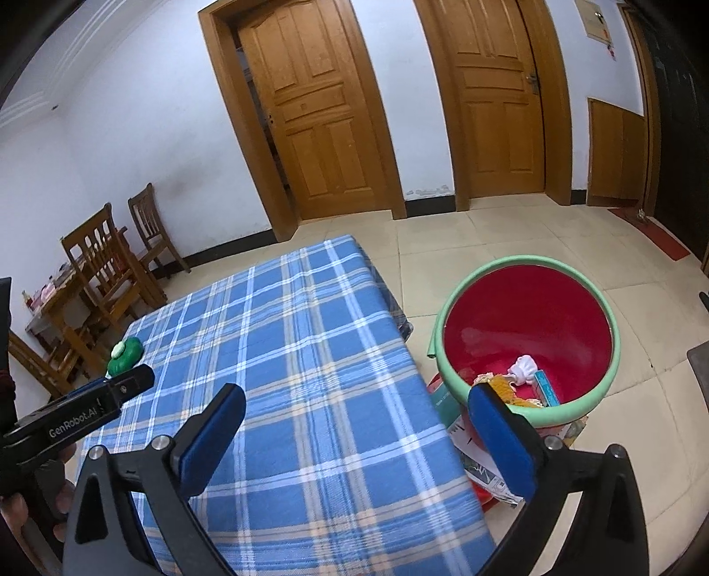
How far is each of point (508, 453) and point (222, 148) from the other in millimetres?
2100

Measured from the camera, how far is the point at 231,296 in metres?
0.444

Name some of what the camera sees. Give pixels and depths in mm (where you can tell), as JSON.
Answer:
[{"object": "white wad", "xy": [524, 367], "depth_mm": 428}, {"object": "teal box", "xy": [546, 390], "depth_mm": 367}, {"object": "red stool", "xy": [482, 495]}]

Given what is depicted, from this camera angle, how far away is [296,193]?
2060 mm

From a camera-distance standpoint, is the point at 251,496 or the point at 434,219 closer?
the point at 251,496

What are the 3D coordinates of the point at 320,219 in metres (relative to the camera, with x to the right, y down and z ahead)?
(-0.289, -0.728, 2.150)

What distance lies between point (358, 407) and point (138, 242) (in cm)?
285.4

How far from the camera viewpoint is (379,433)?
20.5 centimetres

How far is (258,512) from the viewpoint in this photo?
6.59 inches

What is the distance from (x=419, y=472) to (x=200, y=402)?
0.256 m

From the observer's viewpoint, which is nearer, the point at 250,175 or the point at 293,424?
the point at 293,424

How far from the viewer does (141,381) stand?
0.142 metres

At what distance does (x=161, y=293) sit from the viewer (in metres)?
1.735

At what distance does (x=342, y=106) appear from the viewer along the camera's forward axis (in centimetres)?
149.5

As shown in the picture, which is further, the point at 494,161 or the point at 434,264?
the point at 494,161

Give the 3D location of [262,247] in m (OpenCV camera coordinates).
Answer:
(-0.745, -0.488, 2.053)

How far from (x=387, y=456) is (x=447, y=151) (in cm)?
177.8

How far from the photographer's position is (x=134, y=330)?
0.467 metres
